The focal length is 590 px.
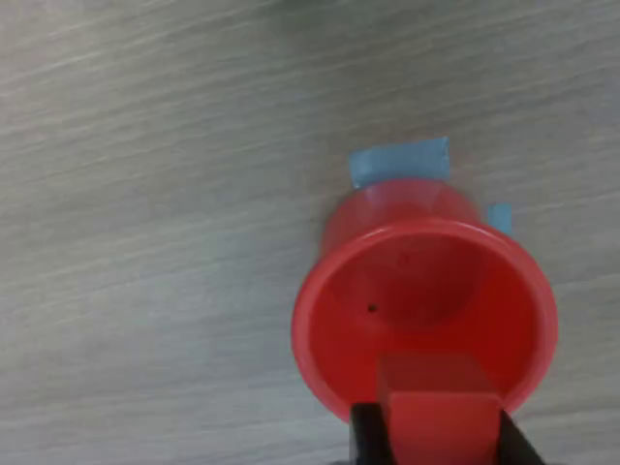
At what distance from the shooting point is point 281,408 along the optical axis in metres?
0.324

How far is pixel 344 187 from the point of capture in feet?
0.891

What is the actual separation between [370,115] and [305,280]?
0.088 metres

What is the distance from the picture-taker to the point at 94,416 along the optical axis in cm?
33.2

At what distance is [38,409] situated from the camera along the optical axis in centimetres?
33.2

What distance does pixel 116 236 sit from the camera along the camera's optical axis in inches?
11.32

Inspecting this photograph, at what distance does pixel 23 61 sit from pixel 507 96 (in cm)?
20.6

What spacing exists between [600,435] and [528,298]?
0.506 ft

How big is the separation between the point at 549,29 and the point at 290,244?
0.144m

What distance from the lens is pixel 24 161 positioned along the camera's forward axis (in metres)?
0.274

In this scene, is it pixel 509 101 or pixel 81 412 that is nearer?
pixel 509 101

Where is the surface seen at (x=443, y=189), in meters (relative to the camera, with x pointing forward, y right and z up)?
(0.259, 0.059, 0.020)

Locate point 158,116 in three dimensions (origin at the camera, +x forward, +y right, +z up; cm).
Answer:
(26.3, -6.7, 5.2)

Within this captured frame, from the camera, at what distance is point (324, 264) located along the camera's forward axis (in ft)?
0.670

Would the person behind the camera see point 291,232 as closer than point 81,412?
Yes

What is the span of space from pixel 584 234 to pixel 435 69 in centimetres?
10.5

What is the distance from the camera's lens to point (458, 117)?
0.842 feet

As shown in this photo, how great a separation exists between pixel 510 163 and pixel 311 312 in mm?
118

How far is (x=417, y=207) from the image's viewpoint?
222mm

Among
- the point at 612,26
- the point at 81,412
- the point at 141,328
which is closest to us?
the point at 612,26

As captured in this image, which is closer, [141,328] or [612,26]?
[612,26]

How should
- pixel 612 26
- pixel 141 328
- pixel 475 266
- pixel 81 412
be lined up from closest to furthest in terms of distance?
pixel 612 26 < pixel 475 266 < pixel 141 328 < pixel 81 412

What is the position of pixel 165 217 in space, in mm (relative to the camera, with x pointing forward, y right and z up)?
(282, -68, 8)
